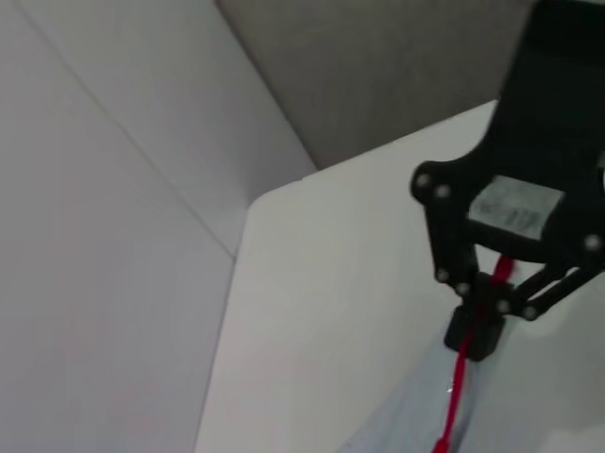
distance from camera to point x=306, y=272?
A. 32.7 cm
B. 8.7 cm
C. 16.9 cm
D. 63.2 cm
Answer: D.
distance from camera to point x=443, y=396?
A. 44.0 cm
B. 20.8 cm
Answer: A.
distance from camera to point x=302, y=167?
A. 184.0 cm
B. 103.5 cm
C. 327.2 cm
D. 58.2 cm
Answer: B.
